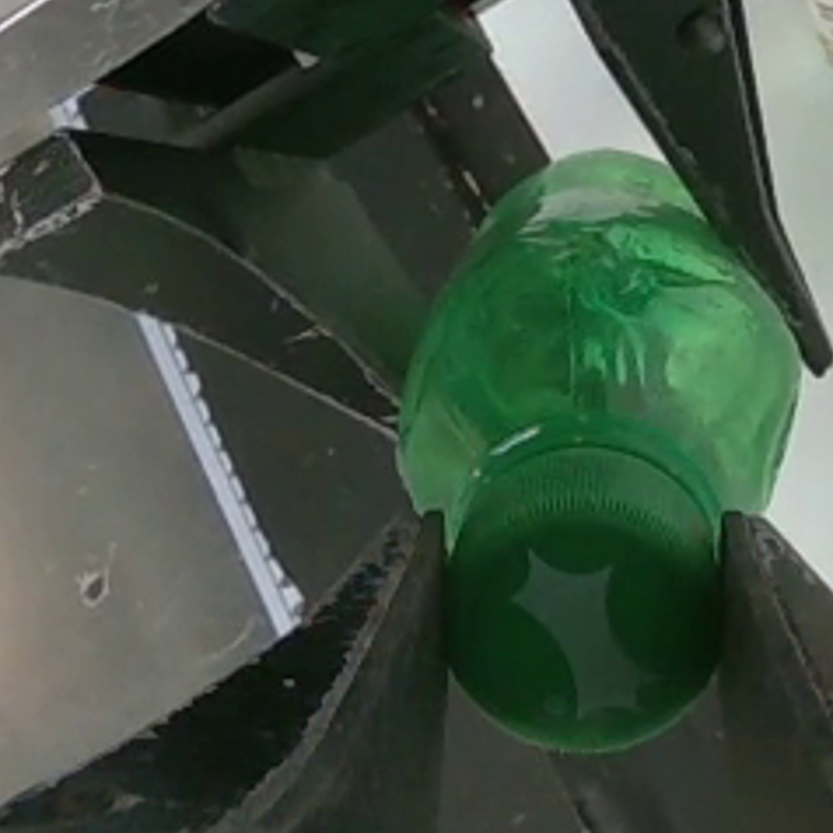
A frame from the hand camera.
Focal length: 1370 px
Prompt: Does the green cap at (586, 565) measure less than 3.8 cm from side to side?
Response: yes

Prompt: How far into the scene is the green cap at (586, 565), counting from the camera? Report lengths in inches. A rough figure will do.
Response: approx. 5 in

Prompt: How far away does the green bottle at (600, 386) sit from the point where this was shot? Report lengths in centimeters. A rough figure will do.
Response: approx. 18 cm

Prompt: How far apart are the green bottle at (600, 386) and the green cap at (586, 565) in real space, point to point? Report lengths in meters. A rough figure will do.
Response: approx. 0.05 m

